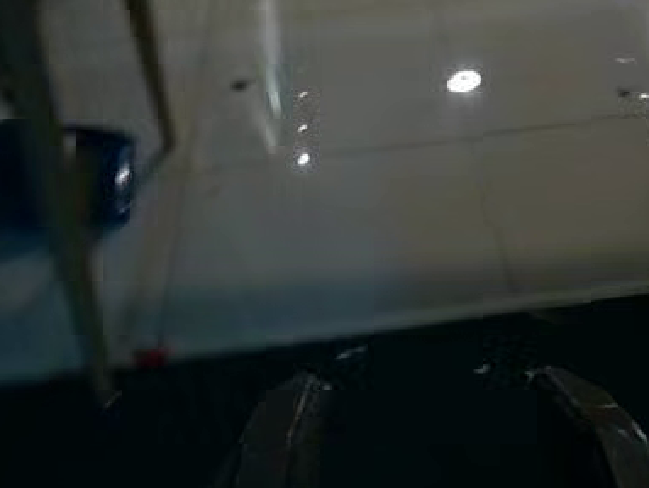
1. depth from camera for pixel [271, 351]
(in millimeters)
1117 mm
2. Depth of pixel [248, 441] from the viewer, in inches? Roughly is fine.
3 in
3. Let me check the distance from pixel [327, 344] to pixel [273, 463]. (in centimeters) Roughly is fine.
103 cm
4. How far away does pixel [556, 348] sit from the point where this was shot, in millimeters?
1021 mm
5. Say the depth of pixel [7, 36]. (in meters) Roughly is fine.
0.74 m
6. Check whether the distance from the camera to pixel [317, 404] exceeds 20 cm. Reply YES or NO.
NO
